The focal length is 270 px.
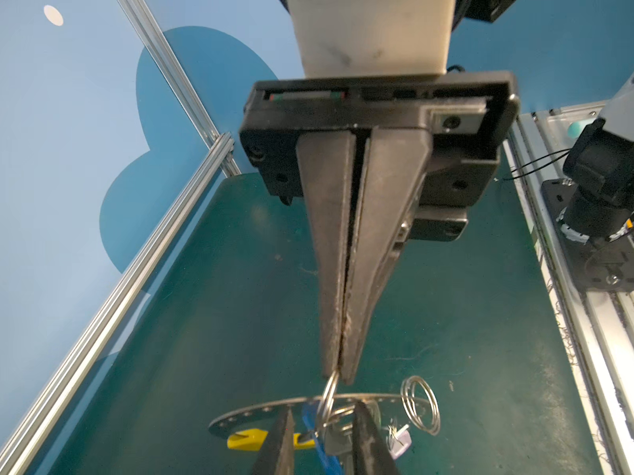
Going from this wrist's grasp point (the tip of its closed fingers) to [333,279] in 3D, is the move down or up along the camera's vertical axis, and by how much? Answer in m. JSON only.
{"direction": "up", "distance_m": 0.043}

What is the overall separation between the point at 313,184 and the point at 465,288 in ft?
1.195

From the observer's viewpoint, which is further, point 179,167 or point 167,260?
point 179,167

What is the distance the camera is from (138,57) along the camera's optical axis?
0.555m

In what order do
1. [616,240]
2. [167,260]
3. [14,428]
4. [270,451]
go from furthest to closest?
[167,260]
[14,428]
[616,240]
[270,451]

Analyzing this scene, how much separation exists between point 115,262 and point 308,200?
0.565 metres

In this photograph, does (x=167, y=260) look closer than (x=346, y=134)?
No

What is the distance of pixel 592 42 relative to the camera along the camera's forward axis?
45.9 cm

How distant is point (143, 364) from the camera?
0.452 metres

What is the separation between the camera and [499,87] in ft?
0.311

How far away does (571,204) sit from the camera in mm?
363

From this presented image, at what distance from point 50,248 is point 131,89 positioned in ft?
1.029

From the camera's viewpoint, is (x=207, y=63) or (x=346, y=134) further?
(x=207, y=63)

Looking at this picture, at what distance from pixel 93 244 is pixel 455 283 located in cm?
61.0

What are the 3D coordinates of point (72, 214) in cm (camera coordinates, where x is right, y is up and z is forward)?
(-40.6, 3.5, 45.2)

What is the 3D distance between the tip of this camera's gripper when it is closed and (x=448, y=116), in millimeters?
106

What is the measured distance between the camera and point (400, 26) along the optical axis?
8.8cm

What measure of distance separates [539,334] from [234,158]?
73.7 centimetres

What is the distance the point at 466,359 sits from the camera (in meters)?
0.320

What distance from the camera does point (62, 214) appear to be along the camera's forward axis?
1.438ft

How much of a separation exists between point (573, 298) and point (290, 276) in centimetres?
40.4

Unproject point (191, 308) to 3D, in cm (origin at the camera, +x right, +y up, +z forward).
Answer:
(-23.6, -12.7, 49.9)

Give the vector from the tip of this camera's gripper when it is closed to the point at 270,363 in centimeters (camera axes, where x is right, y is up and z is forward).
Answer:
(-7.0, -12.1, 29.7)

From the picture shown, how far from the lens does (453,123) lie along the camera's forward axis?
0.323ft

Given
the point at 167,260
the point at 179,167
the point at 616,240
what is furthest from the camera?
the point at 179,167

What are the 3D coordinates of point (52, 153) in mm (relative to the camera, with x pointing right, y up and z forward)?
(-413, 123, 431)

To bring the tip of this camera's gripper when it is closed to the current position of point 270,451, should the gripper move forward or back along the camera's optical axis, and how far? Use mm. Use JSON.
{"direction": "back", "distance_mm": 25}
